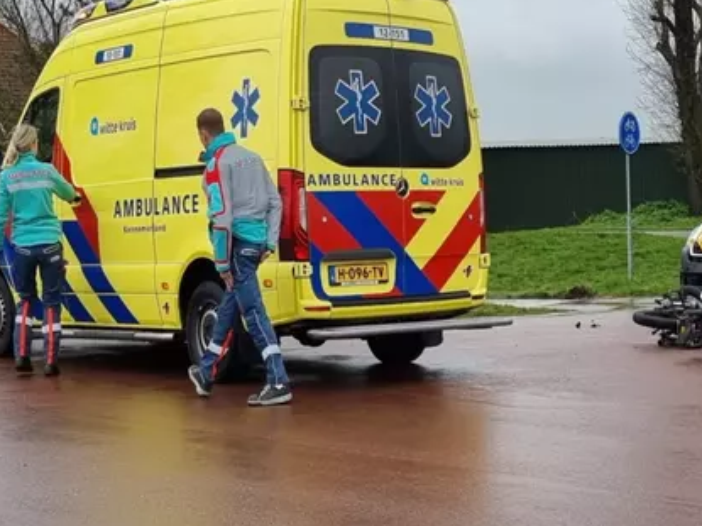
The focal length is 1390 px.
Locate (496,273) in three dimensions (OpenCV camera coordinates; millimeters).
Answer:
(2295, 159, 21944)

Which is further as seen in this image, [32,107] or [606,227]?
[606,227]

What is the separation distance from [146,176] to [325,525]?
543 centimetres

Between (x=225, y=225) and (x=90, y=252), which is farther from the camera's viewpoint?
(x=90, y=252)

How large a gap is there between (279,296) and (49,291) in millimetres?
2428

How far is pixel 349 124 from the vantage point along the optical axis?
10033 mm

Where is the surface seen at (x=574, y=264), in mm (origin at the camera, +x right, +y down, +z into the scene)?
(3532, 26, 22001)

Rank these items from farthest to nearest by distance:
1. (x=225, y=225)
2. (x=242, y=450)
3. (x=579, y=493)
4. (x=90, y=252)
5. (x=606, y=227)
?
(x=606, y=227) → (x=90, y=252) → (x=225, y=225) → (x=242, y=450) → (x=579, y=493)

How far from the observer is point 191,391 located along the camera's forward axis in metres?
10.3

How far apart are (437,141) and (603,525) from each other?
5.08 meters

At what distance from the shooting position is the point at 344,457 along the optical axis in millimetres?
7591

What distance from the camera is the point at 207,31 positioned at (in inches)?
412

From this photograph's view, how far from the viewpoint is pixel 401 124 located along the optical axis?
1035 centimetres

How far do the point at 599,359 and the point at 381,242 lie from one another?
2638mm

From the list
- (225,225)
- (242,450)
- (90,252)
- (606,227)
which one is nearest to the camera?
(242,450)

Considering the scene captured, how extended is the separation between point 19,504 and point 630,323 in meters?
9.48

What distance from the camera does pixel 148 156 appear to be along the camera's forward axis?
10962 mm

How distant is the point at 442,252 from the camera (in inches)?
415

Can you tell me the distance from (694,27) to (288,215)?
28031 millimetres

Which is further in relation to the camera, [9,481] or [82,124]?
[82,124]

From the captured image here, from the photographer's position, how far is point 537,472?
7039mm

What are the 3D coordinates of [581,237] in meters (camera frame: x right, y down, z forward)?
(4.33, -0.48, 26.16)

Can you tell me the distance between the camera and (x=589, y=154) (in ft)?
129
